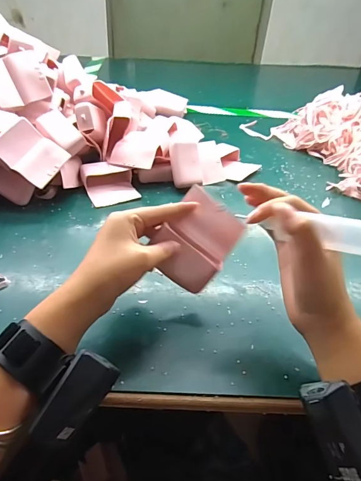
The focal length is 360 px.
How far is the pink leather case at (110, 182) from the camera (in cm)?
54.3
